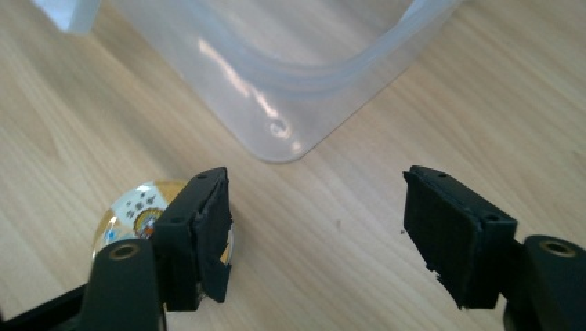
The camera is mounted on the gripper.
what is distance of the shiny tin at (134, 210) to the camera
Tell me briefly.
16.1 centimetres or so.
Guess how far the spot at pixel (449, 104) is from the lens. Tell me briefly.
24.6 centimetres.
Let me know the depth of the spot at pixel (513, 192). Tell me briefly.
Roughly 22.6 centimetres from the viewpoint.
